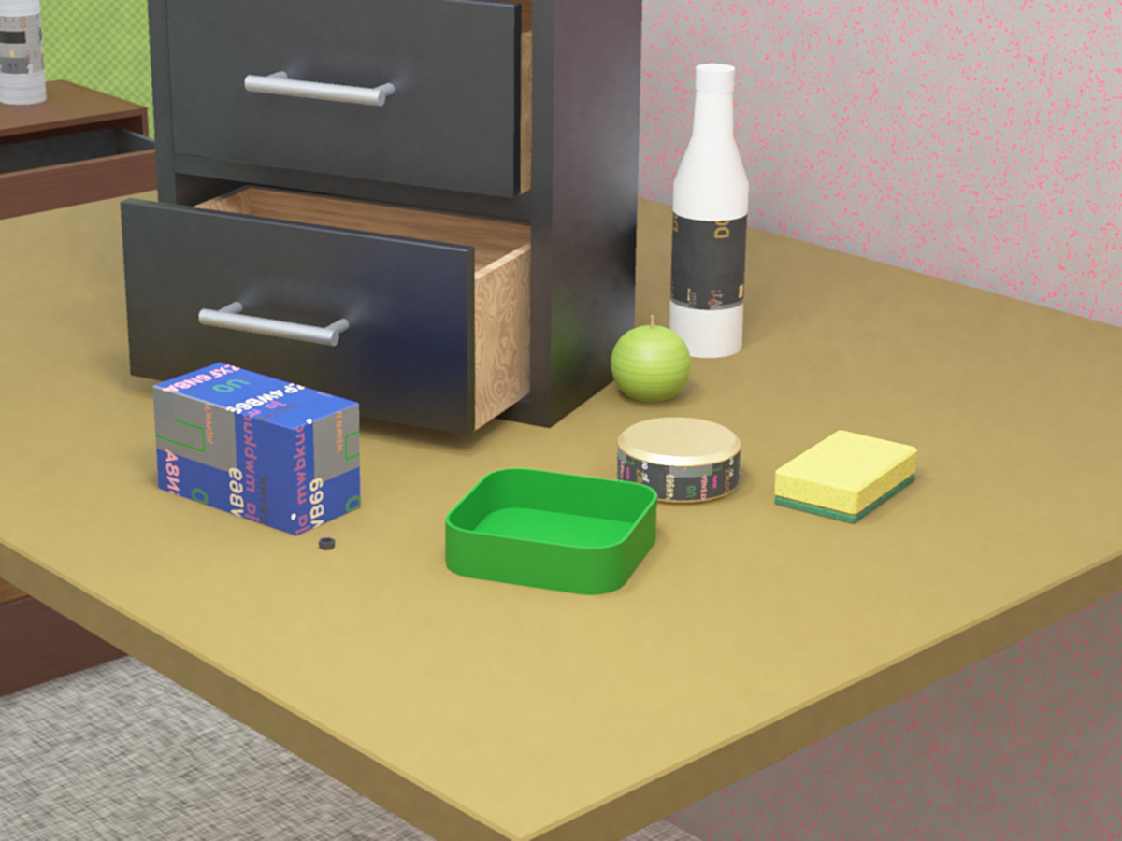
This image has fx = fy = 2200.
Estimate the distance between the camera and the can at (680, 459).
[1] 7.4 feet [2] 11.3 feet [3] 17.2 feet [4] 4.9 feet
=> [4]
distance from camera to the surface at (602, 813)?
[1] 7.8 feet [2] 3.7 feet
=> [2]
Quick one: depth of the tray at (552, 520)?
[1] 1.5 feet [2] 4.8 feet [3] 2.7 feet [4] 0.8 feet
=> [2]
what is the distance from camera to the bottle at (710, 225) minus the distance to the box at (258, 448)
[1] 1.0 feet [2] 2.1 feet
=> [1]
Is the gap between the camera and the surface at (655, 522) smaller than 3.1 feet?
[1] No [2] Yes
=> [1]
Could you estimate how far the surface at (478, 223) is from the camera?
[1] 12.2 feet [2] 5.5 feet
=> [2]
